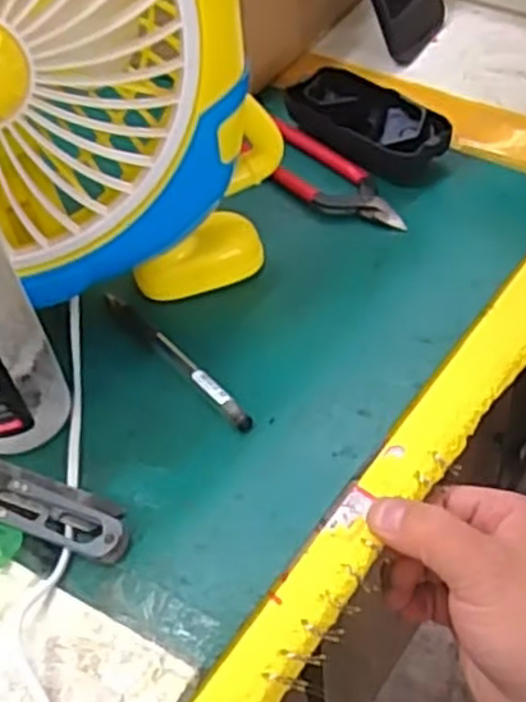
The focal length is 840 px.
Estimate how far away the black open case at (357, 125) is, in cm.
54.2
